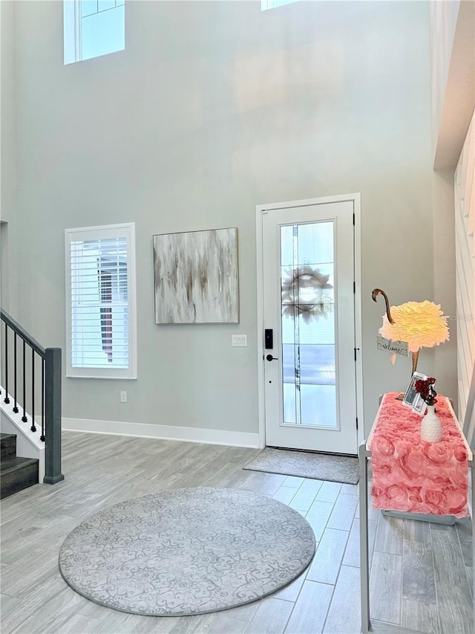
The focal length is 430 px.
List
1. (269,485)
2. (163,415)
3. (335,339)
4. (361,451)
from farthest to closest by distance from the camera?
(163,415) > (335,339) > (269,485) > (361,451)

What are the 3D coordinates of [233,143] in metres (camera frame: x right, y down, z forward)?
(-0.04, -1.82, 4.49)

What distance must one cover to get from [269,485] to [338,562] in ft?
3.74

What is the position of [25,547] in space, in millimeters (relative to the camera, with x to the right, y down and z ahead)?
(-1254, 1362, 2525)

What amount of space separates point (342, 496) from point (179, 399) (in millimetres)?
2132

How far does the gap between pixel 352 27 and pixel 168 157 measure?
2.21 m

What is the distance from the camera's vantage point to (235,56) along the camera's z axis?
4.47 metres

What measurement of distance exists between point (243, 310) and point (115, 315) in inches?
63.8

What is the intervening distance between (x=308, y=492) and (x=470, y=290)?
73.6 inches

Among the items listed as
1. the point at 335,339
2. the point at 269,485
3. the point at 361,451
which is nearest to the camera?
the point at 361,451

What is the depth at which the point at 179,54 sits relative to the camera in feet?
15.4

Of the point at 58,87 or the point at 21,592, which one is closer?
the point at 21,592

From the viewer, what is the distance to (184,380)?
471cm

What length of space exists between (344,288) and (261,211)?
1.17 metres

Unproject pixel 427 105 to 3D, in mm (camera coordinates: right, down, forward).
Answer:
(1667, -1845, 3734)

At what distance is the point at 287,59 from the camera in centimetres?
427

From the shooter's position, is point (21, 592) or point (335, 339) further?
point (335, 339)

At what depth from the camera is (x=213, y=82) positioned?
457cm

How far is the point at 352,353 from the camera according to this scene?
4.02 metres

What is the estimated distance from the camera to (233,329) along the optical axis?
451 cm

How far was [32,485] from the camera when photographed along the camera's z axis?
137 inches

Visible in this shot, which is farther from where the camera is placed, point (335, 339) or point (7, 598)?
point (335, 339)

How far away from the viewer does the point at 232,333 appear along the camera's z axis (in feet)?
14.8
